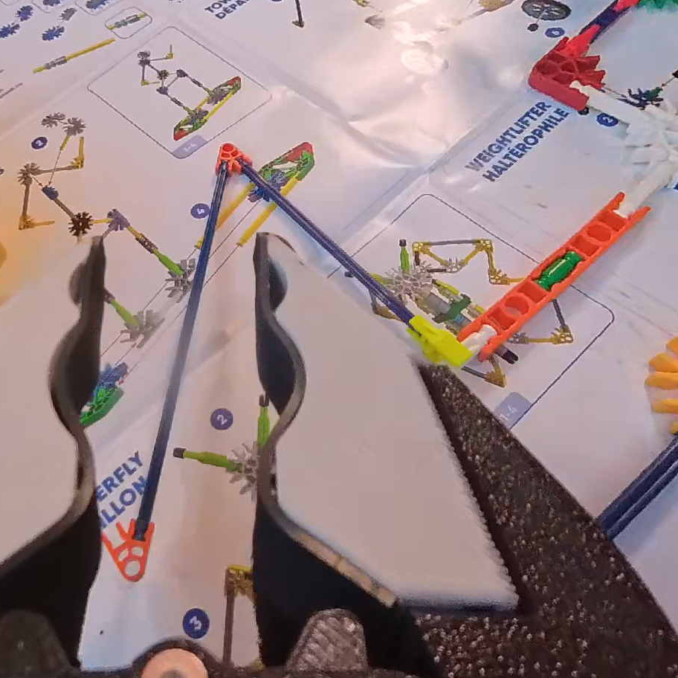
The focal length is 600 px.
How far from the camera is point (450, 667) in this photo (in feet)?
0.21

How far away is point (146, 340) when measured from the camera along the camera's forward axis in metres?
0.19

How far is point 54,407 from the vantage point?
0.263 feet

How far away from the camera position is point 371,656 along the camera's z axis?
0.231 ft

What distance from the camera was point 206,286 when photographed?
0.20 m

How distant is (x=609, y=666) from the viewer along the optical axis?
68 millimetres

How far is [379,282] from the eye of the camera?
0.20m

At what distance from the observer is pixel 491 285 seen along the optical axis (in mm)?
207

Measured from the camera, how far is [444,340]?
0.19 meters
